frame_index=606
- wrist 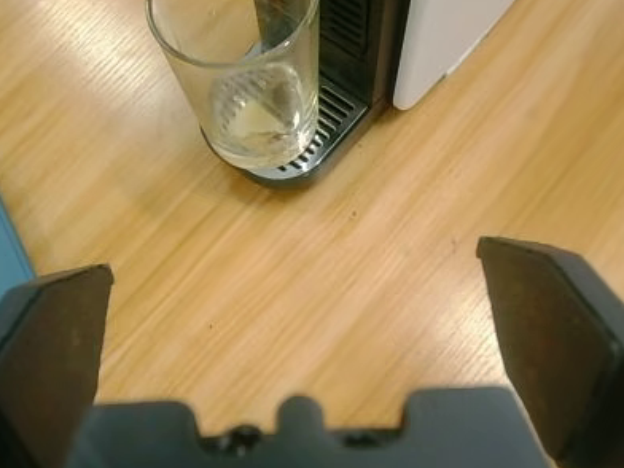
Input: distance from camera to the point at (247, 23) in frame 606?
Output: Around 27.6 centimeters.
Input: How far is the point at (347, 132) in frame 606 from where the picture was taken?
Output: I'd say 28.1 centimeters.
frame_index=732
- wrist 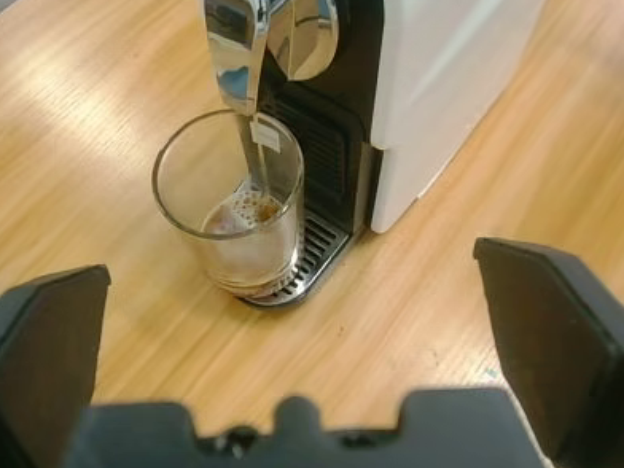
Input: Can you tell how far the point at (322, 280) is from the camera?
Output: Depth: 30.0 centimeters.
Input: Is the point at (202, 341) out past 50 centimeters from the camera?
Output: nope
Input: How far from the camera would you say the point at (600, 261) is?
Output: I'd estimate 31.6 centimeters.
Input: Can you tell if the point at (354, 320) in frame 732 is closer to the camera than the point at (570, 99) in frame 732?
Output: yep
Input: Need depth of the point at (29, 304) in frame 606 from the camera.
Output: 8.4 centimeters.
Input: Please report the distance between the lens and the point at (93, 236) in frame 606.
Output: The point at (93, 236) in frame 606 sits about 28.7 centimeters away.
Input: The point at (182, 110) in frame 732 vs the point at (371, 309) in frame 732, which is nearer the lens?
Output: The point at (371, 309) in frame 732 is the nearer one.
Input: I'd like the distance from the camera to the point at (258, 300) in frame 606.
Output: About 26.7 centimeters from the camera.
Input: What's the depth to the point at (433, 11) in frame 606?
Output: The camera is 24.2 centimeters from the point at (433, 11) in frame 606.
